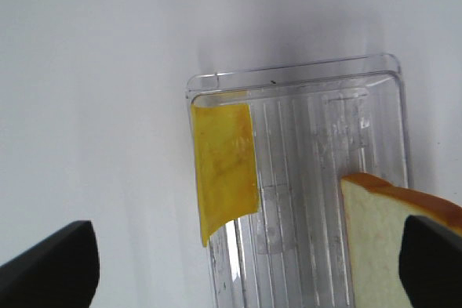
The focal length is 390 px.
Asked to hand over the right-hand one of the two as seen in the picture, which would you give, the bread slice at (379, 206) or the yellow cheese slice at (225, 164)?
the bread slice
Which image direction, left or right, takes a centred tool away from the bread slice at (379, 206)?
left
